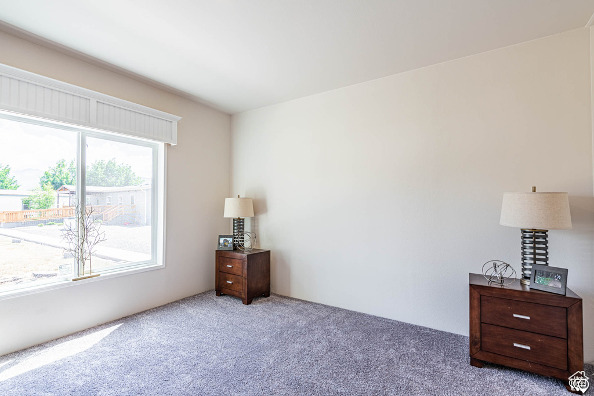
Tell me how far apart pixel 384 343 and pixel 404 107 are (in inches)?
90.7

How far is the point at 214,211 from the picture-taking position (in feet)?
13.6

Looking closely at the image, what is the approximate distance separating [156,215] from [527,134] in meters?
3.96

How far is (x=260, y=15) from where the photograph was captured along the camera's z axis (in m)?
2.07

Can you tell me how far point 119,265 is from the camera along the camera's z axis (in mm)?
3154

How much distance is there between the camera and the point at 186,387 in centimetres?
191

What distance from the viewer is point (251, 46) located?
8.16 feet

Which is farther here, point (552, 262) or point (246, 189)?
point (246, 189)

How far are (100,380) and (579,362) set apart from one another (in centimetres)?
324

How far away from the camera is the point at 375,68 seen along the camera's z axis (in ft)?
9.48

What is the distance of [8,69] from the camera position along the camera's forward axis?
2.23 m

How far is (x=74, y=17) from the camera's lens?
2.08 m

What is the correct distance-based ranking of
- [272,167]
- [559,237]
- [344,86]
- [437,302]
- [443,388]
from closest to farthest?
[443,388]
[559,237]
[437,302]
[344,86]
[272,167]

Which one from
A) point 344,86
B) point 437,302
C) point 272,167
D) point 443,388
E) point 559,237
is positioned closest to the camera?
point 443,388

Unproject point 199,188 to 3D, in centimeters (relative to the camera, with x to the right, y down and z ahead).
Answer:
(-135, -14, 392)

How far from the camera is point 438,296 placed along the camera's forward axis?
8.92ft

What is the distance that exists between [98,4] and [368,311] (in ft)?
11.7

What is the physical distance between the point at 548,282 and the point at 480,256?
22.5 inches

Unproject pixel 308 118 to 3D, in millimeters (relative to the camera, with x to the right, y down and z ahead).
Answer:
(153, -1020, 3613)

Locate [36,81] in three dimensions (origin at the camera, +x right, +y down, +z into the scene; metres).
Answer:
(-2.22, -0.99, 2.40)

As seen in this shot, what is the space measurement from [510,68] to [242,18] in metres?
2.31

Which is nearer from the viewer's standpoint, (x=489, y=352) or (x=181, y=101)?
(x=489, y=352)
